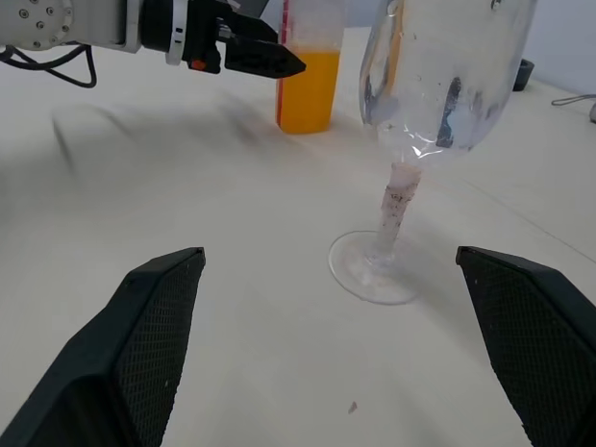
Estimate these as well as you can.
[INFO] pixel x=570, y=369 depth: 6.3 cm
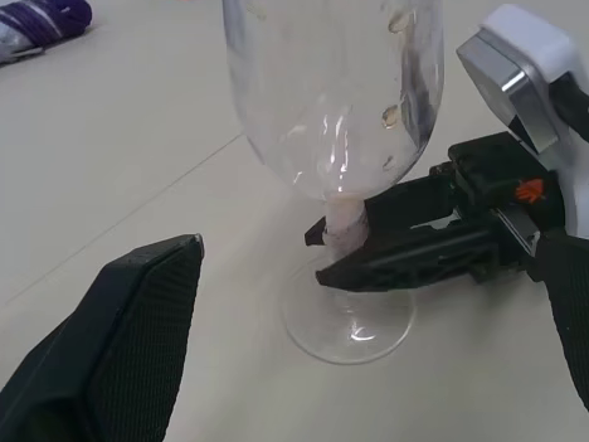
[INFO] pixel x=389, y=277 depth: 20.8 cm
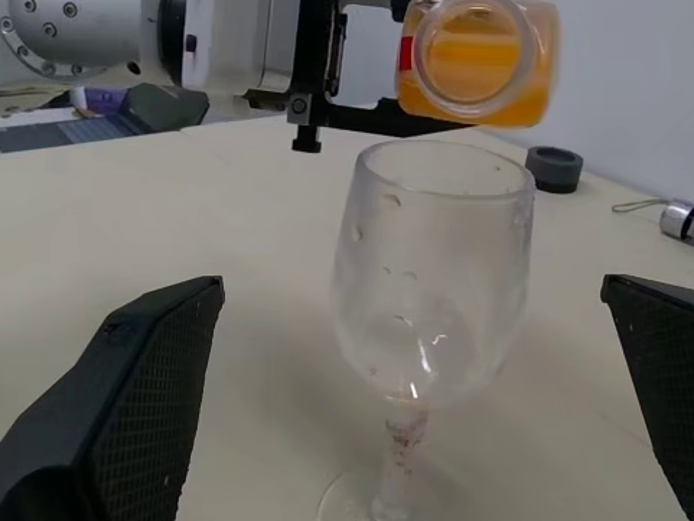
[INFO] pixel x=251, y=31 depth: 18.9 cm
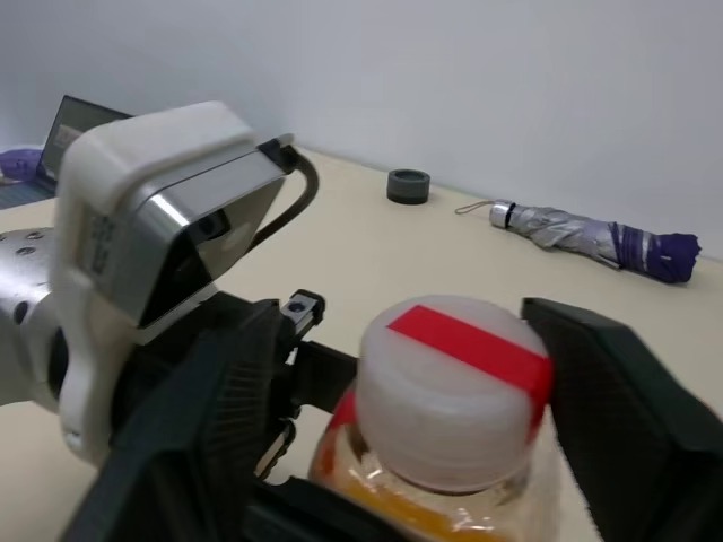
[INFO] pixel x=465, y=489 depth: 9.0 cm
